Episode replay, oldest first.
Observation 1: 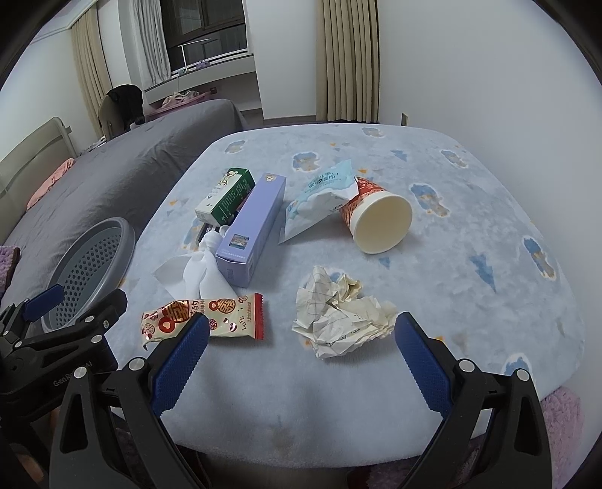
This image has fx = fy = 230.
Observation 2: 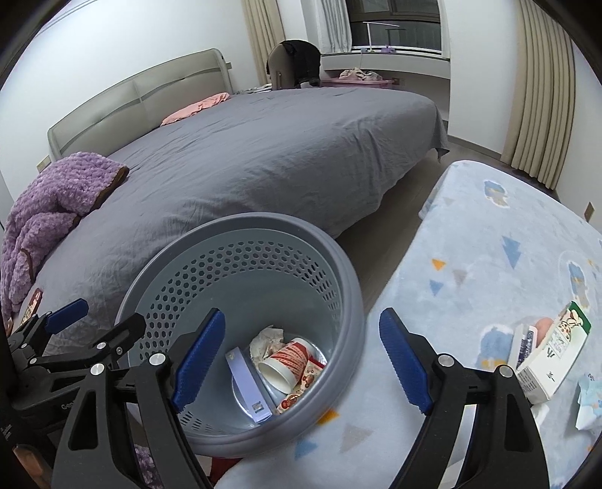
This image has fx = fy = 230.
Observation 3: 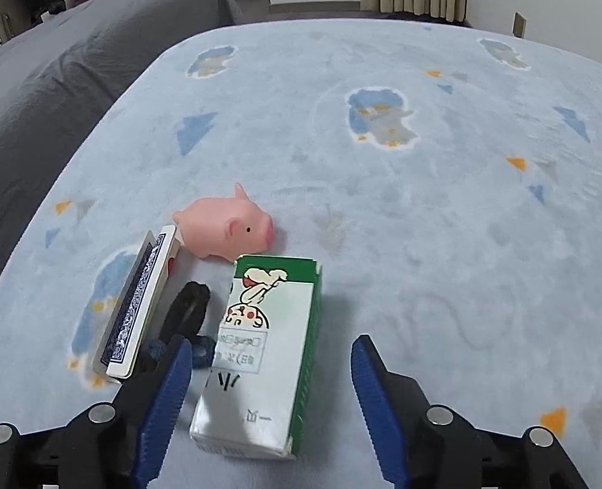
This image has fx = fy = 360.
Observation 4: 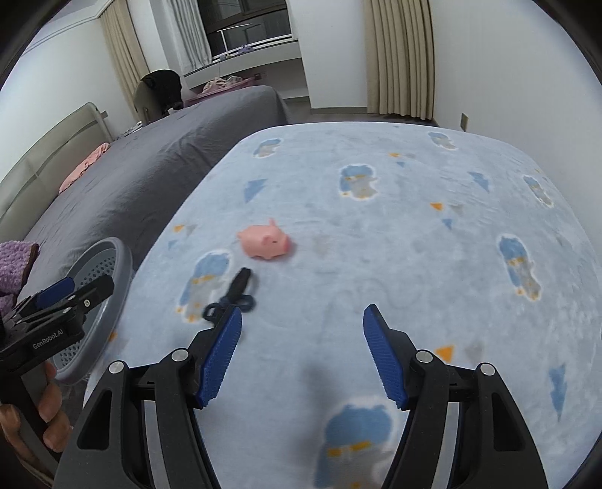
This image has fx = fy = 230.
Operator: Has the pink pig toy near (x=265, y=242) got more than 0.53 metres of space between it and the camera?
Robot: No.
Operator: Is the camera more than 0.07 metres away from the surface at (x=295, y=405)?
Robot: Yes.
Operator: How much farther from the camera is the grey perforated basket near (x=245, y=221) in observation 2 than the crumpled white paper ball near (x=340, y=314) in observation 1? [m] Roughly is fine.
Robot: 0.11 metres.
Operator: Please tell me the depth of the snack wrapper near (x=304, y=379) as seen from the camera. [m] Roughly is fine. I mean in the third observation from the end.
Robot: Roughly 0.33 metres.
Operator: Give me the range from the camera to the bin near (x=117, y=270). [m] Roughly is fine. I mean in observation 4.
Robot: Roughly 0.23 metres.
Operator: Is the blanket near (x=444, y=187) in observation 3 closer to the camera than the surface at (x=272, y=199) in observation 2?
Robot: Yes.
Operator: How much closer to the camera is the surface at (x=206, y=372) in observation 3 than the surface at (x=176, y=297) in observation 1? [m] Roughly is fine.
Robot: 0.08 metres.
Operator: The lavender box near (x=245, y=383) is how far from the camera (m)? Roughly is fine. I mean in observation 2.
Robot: Roughly 0.33 metres.
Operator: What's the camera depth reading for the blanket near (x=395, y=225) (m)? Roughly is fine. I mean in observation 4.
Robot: Roughly 0.23 metres.
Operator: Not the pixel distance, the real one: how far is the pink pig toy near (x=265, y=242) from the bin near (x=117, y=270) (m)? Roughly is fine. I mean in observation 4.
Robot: Roughly 0.21 metres.
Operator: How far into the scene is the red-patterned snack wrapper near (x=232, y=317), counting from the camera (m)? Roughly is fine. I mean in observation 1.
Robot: Roughly 0.19 metres.
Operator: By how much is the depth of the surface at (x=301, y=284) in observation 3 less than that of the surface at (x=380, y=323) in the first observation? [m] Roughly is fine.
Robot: 0.03 metres.
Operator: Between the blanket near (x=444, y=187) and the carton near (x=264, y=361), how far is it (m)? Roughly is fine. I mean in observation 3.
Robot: Roughly 0.15 metres.
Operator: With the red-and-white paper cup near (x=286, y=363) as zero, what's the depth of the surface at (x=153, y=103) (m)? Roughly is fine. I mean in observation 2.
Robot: Roughly 1.08 metres.
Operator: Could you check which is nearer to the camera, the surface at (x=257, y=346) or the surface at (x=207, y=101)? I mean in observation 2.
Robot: The surface at (x=257, y=346).
